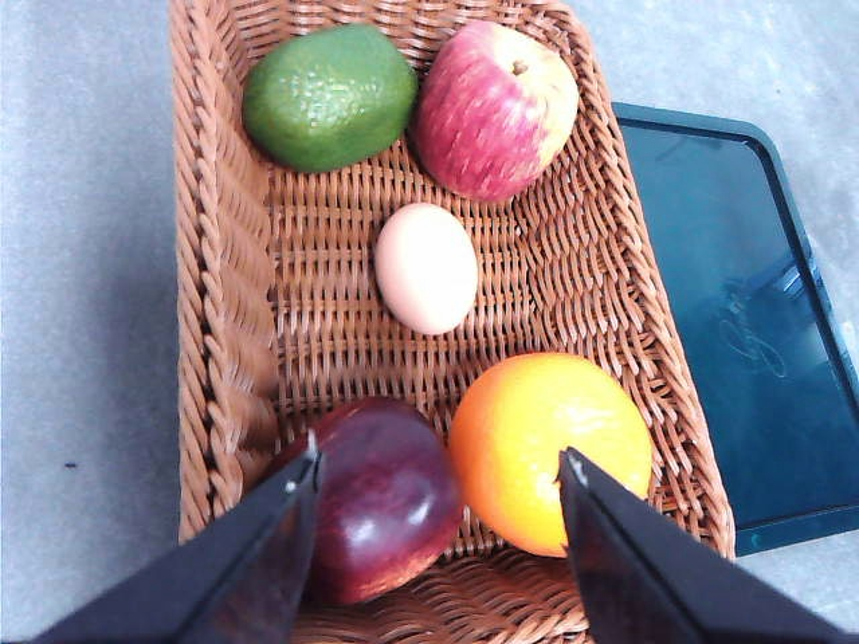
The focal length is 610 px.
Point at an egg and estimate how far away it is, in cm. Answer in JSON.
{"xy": [424, 258], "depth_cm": 25.4}
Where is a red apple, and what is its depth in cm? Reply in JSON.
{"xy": [499, 94], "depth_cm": 25.6}
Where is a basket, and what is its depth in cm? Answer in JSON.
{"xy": [287, 332], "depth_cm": 25.6}
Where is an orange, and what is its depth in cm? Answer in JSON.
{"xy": [534, 405], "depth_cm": 22.3}
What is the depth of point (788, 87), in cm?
49.5
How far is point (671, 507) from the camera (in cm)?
24.8
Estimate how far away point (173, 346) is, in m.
0.249
